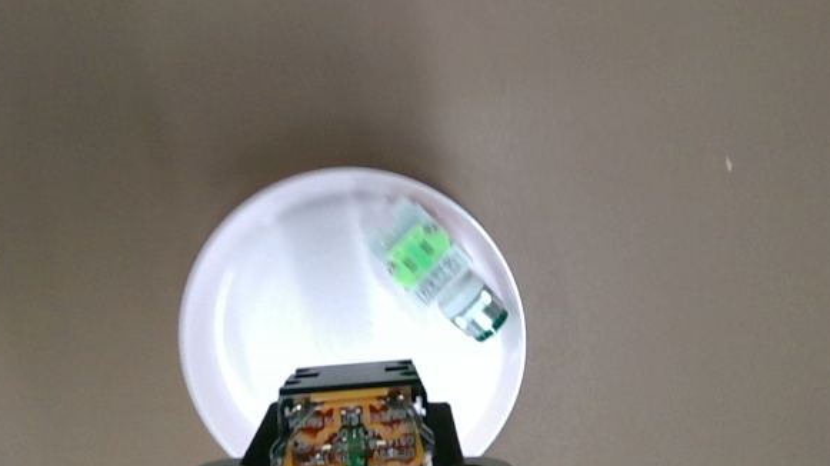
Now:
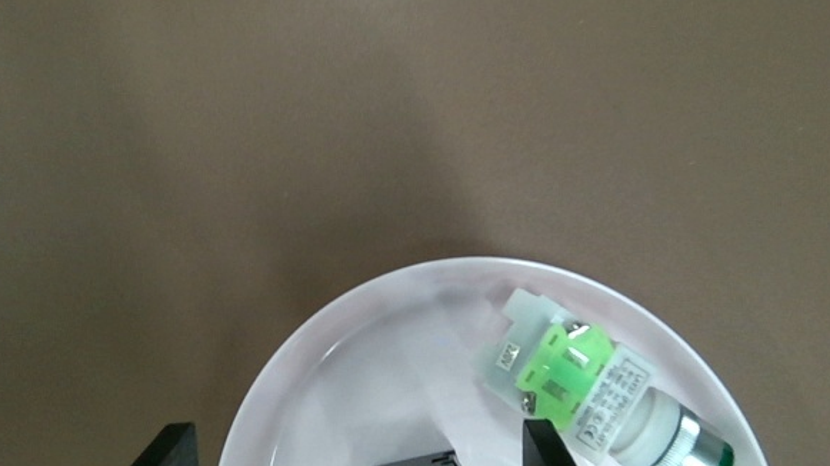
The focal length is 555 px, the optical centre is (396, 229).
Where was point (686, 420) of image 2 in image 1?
[484, 293]
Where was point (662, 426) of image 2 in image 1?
[468, 295]
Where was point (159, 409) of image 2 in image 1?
[151, 235]
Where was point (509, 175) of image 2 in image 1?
[417, 116]
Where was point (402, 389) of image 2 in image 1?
[318, 248]
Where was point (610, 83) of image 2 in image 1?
[502, 62]
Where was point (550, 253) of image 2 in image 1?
[433, 176]
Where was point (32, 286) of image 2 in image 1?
[59, 133]
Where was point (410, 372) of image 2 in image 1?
[326, 238]
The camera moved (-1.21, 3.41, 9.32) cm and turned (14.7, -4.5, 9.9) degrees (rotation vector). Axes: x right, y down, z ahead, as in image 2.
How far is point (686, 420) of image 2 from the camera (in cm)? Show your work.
Same point in image 1: (484, 293)
Lens distortion: small
With the camera's turn undone = (484, 293) rotated by (-14.7, 4.5, -9.9) degrees = (560, 425)
Disparity in x = 560 - 686 = -126 px
Pixels from centre = 560 - 396 = 164 px
Depth = (focal length * move right - pixels from centre * move ahead) / disparity = (555 * (-1.21) - 164 * 9.32) / (-126) = (-671.55 - 1528.48) / (-126) = -2200.03 / (-126) = 17.5 cm
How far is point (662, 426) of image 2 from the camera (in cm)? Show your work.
Same point in image 1: (468, 295)
Lens distortion: small
With the camera's turn undone = (468, 295) rotated by (-14.7, 4.5, -9.9) degrees = (543, 430)
Disparity in x = 543 - 662 = -119 px
Pixels from centre = 543 - 396 = 147 px
Depth = (focal length * move right - pixels from centre * move ahead) / disparity = (555 * (-1.21) - 147 * 9.32) / (-119) = (-671.55 - 1370.04) / (-119) = -2041.59 / (-119) = 17.2 cm
